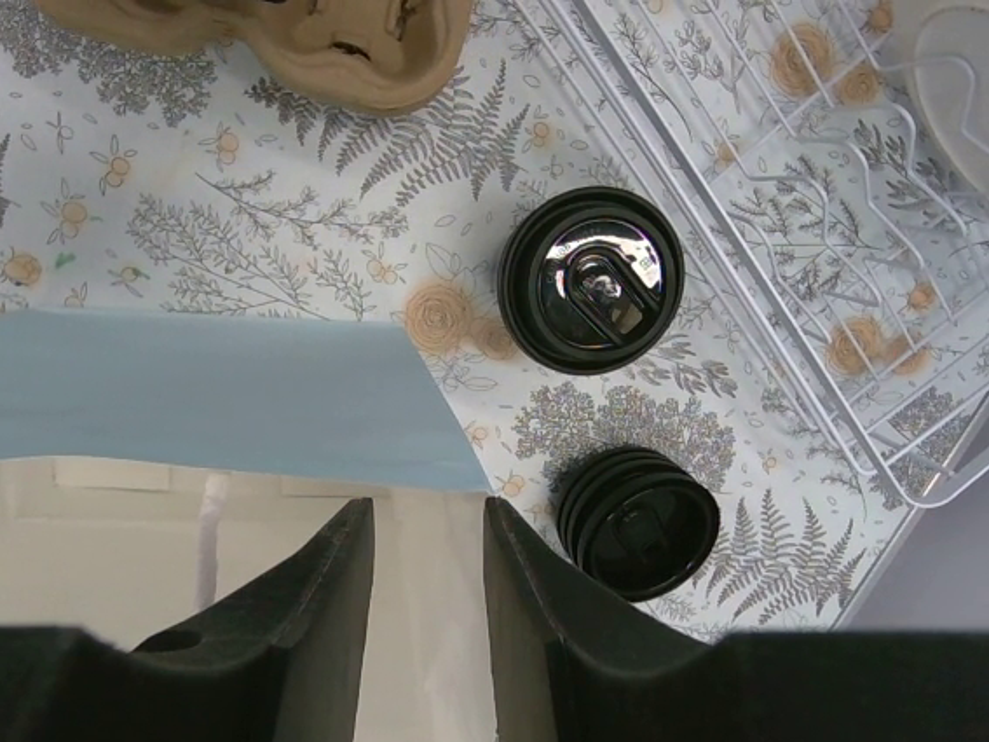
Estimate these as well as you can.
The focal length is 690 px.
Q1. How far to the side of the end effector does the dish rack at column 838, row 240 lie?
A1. Relative to the jaws, the side-to-side position of the dish rack is 25.9cm to the right.

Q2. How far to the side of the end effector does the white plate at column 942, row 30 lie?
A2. Relative to the jaws, the side-to-side position of the white plate is 24.4cm to the right.

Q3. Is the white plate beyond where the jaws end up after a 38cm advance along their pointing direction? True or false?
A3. false

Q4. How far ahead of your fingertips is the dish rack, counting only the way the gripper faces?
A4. The gripper's remaining advance to be level with the dish rack is 29.1cm.

